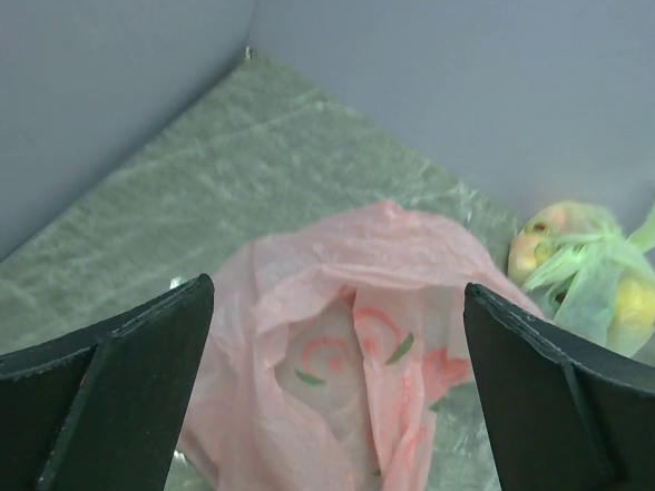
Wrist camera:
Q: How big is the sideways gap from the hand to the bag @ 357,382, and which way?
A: right 0.7 cm
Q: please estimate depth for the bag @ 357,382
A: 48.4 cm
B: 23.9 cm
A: A
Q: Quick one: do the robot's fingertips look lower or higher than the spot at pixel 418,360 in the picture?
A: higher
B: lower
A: A
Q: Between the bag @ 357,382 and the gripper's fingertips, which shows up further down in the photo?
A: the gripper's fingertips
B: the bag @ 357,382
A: B
